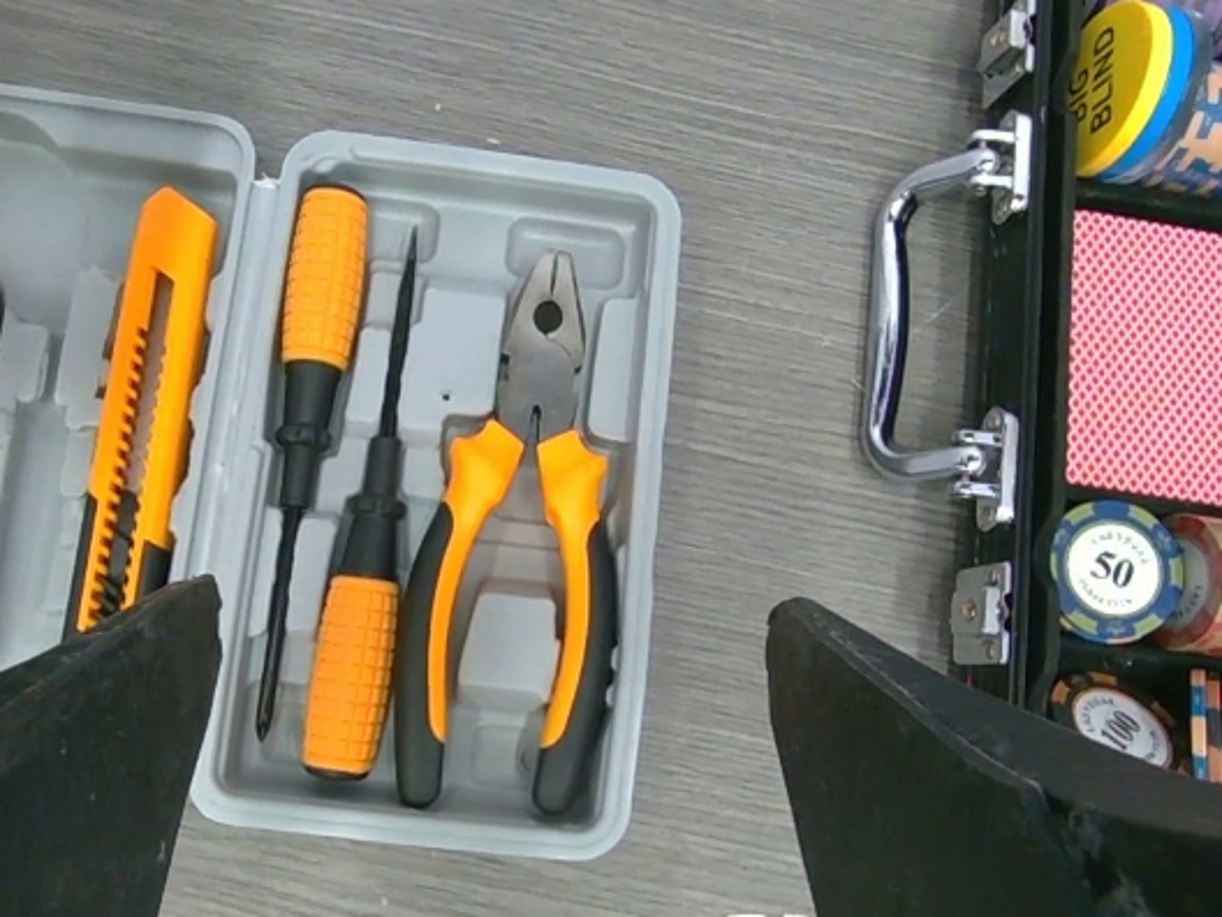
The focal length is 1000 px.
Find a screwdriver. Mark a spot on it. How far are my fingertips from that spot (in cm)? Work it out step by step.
Where the fingertips would meet: at (487, 617), depth ~ 14.9 cm
Screwdriver: at (327, 235), depth ~ 29.2 cm
Forward = object depth - fingertip depth = 29.2 - 14.9 = 14.3 cm
Right of the fingertips ~ -5.0 cm
Down from the fingertips ~ -9.5 cm
Straight-line distance = sqrt(forward**2 + right**2 + down**2) = sqrt(14.3**2 + (-5.0)**2 + (-9.5)**2) = 17.9 cm
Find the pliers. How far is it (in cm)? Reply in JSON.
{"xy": [533, 420], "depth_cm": 29.7}
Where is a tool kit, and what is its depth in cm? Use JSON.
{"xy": [315, 394], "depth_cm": 28.8}
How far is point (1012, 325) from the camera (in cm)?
29.6
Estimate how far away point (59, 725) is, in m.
0.099
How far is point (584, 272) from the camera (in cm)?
31.6
